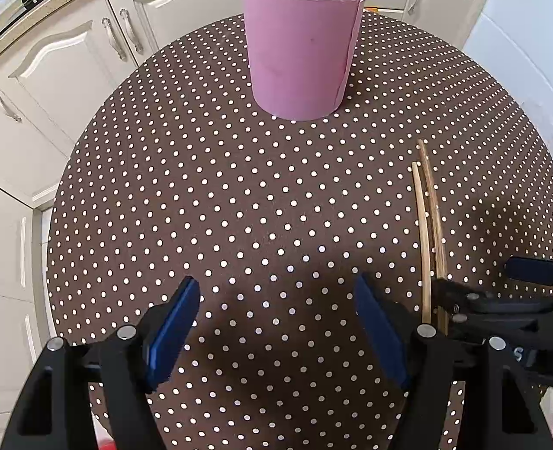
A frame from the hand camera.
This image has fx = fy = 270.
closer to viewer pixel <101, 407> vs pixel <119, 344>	pixel <119, 344>
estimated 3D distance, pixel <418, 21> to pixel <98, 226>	98.9 cm
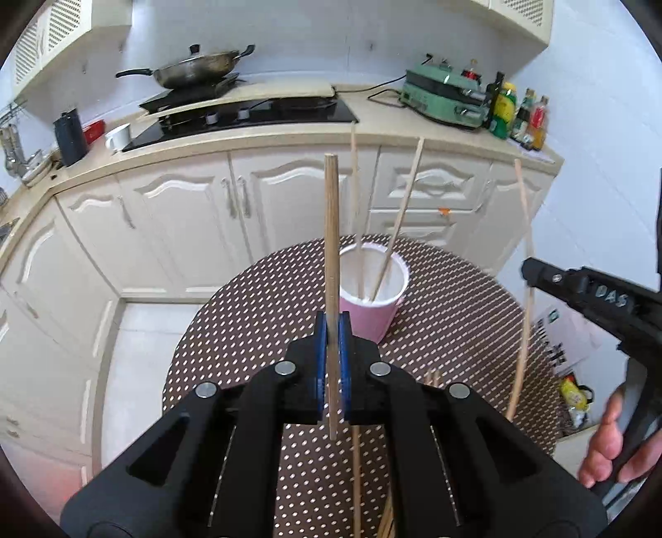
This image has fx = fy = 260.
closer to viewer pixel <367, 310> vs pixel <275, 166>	pixel <367, 310>
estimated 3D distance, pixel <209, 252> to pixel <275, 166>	40.9 cm
